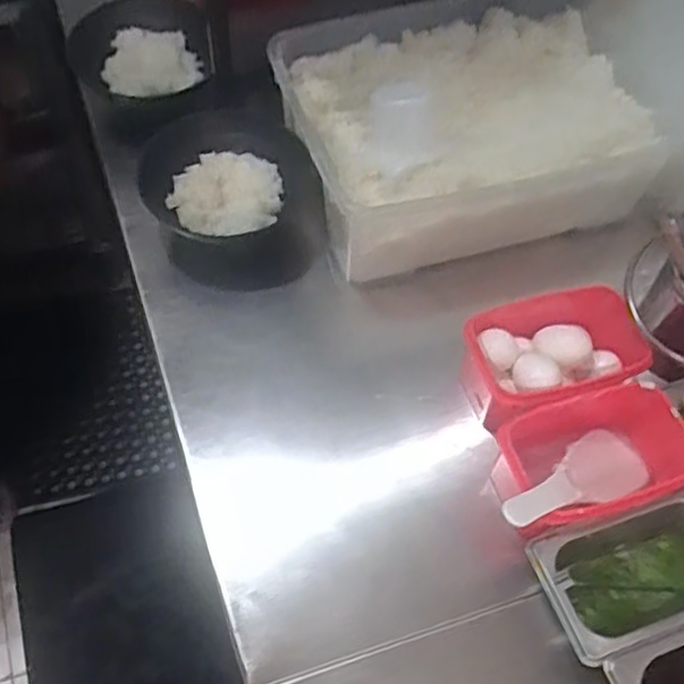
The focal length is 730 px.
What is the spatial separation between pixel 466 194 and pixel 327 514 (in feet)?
1.102

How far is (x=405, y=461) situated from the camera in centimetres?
73.4

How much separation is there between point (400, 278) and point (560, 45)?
332 mm

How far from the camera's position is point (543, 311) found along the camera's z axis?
725 millimetres

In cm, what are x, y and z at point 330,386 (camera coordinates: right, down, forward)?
(-1.2, 4.6, 75.6)

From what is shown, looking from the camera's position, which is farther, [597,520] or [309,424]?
[309,424]

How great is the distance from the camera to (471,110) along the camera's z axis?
2.696ft

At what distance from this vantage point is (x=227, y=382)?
739 mm

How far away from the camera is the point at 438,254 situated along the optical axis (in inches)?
31.40

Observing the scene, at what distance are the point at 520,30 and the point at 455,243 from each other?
0.292 meters

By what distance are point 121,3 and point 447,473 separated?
2.320 feet

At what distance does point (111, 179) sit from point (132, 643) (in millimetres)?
852

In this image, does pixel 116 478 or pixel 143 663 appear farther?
pixel 116 478

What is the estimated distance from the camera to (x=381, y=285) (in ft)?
2.639

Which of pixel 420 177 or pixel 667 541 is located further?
pixel 420 177

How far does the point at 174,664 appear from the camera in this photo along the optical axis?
4.177 ft

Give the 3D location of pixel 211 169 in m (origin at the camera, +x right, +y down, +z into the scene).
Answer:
(-0.141, -0.185, 0.799)

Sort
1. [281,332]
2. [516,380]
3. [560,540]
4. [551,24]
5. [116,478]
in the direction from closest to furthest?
[560,540], [516,380], [281,332], [551,24], [116,478]

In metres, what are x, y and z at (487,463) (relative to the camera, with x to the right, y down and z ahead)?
(0.146, 0.123, 0.733)

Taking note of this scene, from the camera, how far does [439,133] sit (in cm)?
78.9

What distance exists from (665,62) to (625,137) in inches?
3.38

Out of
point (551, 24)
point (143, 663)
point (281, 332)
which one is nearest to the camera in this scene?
point (281, 332)

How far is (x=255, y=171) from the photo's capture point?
0.815 meters
